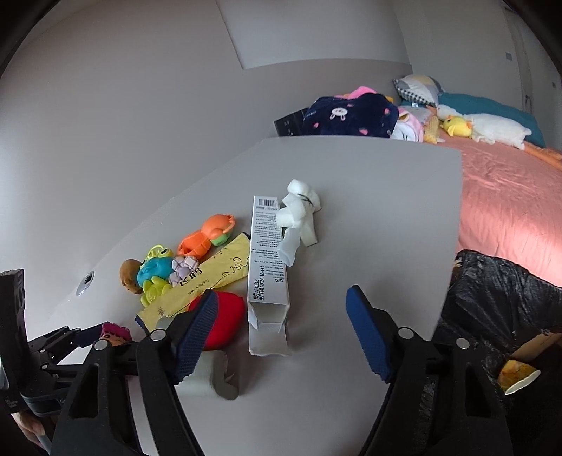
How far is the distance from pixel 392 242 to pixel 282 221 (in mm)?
100

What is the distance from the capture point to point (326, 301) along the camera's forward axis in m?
0.152

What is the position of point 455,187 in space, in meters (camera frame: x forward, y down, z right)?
(0.196, -0.060, 0.214)

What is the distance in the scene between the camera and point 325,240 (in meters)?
0.200

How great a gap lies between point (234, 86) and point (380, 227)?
0.502 m

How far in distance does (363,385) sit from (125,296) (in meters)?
0.284

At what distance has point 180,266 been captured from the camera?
21.1cm

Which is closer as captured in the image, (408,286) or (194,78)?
(408,286)

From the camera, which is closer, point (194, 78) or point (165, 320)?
point (165, 320)

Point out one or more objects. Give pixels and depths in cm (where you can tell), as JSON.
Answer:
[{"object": "pink bed", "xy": [509, 196]}, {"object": "black trash bag", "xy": [498, 309]}, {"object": "empty white carton", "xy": [266, 274], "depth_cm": 14.8}]

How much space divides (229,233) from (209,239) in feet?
0.076

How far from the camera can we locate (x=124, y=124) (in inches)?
11.82

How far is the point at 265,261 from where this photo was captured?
15.7 cm

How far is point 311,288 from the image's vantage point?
16.5 centimetres

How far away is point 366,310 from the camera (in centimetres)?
8.6

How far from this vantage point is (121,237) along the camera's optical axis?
0.367 meters

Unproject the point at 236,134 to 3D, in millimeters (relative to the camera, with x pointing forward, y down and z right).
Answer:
(503, -262, -114)

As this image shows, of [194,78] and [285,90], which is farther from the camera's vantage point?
[285,90]
